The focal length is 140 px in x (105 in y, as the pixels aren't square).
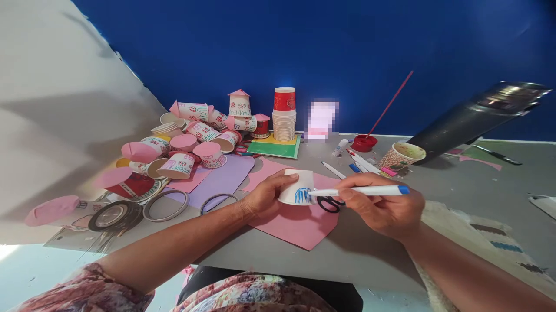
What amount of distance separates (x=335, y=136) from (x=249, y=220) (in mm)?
442

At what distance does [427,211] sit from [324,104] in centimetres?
41.2

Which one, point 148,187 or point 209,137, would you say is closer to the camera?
point 148,187

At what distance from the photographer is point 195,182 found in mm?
355

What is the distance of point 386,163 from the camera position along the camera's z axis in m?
0.37

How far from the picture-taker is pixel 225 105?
0.42 m

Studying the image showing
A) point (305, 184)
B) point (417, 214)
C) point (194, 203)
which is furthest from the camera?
point (194, 203)

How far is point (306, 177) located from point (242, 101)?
31.9 cm

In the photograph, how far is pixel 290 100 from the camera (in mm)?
368

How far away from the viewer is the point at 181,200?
12.13 inches

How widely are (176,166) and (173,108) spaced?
0.647 ft

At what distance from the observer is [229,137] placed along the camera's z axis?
1.302 ft

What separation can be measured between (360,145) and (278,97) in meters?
0.31

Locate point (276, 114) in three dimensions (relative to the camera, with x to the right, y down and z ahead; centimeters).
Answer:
(1.0, -16.7, 40.2)

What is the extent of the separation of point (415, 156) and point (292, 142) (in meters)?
0.32

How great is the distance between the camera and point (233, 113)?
0.39m

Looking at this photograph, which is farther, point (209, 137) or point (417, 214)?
point (209, 137)

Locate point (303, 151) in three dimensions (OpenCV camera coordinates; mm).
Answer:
(98, -24, 446)

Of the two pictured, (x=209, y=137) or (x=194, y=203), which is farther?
(x=209, y=137)

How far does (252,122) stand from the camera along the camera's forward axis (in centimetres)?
42.1

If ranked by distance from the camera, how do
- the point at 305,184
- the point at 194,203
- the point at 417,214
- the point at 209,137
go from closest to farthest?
the point at 417,214 < the point at 305,184 < the point at 194,203 < the point at 209,137

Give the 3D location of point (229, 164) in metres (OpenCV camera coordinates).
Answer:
(-0.124, 0.027, 0.397)

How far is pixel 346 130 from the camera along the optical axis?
17.56 inches
